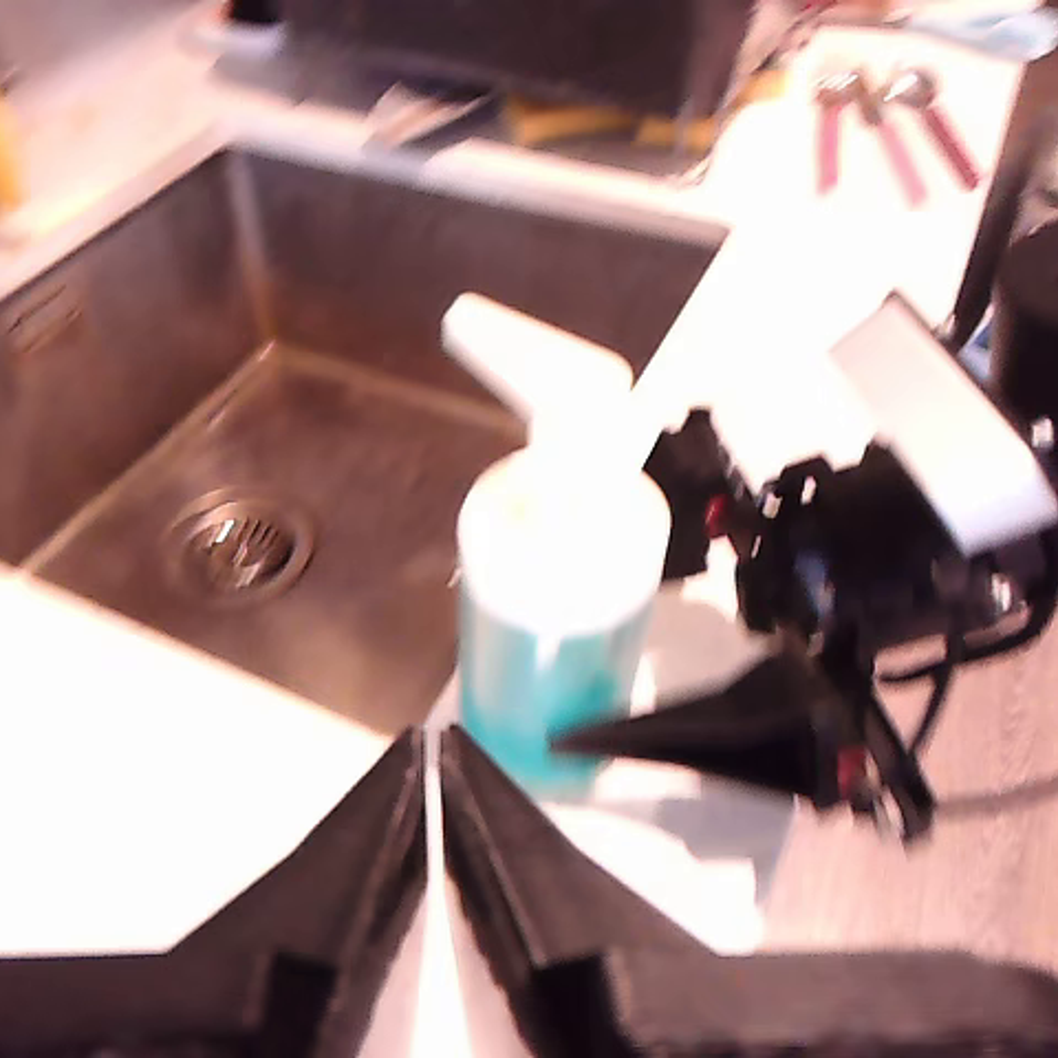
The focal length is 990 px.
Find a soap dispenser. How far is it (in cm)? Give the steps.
Location: (567, 523)
Opposite edges: (460, 548), (667, 538)
Apparent span = √((667 - 460)² + (548 - 538)²) = 207 px
Real span ≈ 5.8 cm
Depth = focal length · real span / apparent span = 990 · 5.8 / 207 = 27.7 cm
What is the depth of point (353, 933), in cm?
8.2
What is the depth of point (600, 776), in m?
0.355
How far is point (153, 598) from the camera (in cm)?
71.0
